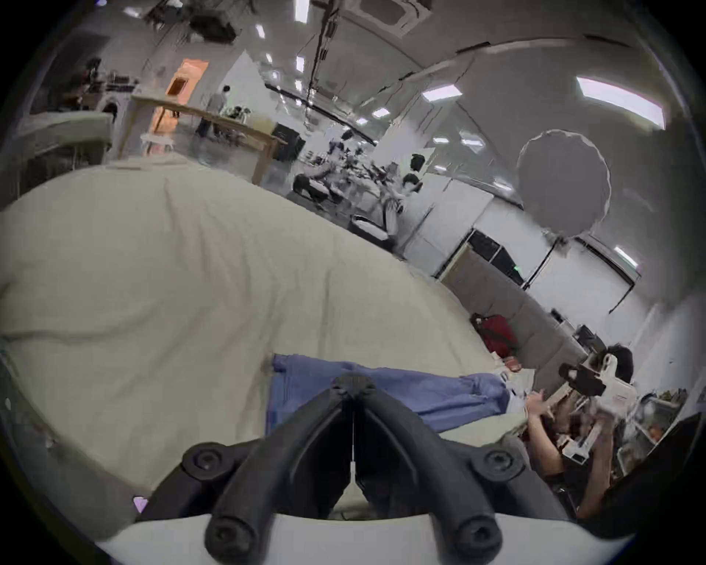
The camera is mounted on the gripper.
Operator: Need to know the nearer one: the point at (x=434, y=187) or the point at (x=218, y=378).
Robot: point at (x=218, y=378)
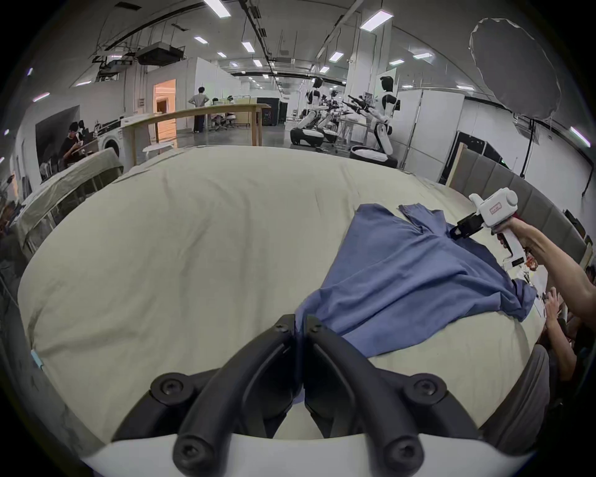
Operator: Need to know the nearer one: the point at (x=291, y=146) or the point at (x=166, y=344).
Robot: point at (x=166, y=344)
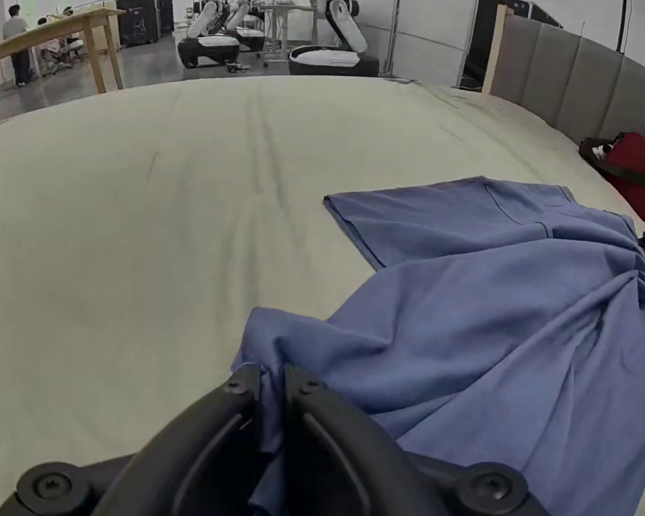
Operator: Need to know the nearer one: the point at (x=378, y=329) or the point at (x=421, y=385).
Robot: point at (x=421, y=385)
